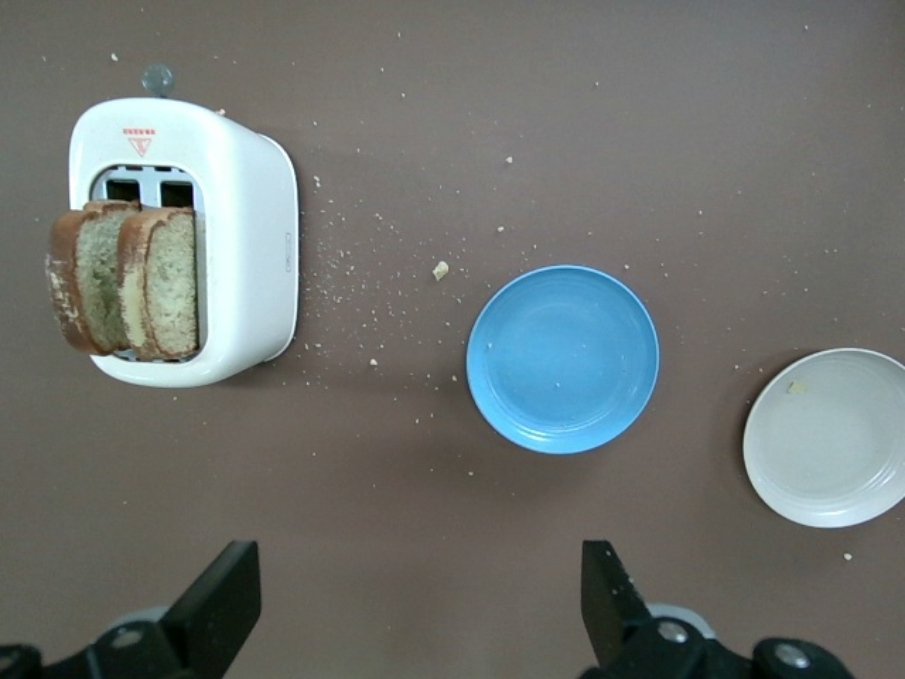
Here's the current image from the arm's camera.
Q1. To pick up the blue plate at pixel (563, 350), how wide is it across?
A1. 19.6 centimetres

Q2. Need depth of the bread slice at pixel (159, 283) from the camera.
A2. 37.3 centimetres

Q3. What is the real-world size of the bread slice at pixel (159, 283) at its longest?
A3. 10.4 centimetres

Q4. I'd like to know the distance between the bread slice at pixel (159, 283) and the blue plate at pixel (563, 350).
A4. 38.1 centimetres

